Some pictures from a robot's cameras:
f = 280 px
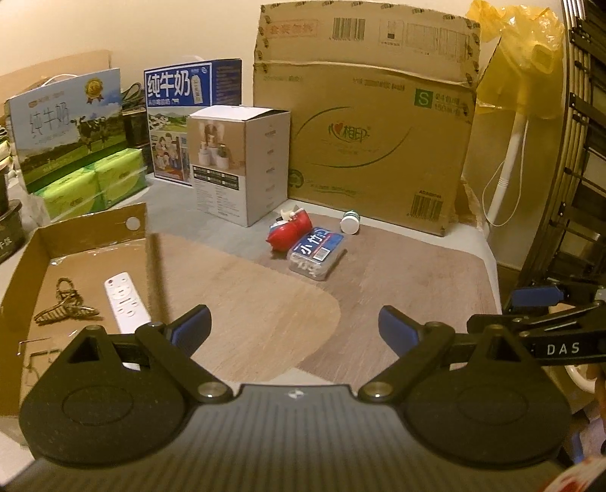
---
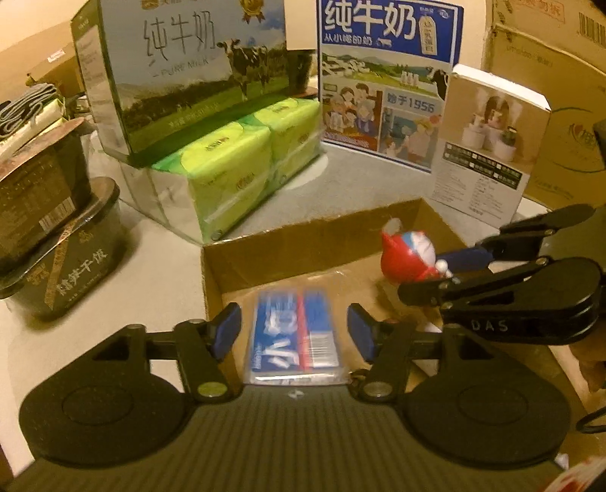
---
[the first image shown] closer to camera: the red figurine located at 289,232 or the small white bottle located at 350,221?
The red figurine

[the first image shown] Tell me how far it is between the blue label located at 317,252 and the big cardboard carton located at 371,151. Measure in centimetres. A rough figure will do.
Approx. 21 cm

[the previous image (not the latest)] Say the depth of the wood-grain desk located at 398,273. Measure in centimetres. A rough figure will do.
Approx. 39 cm

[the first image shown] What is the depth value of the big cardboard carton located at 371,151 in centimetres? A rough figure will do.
Approx. 45 cm

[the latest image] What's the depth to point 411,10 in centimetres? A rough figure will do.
Approx. 26 cm

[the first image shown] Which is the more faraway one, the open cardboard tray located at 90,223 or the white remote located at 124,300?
The open cardboard tray

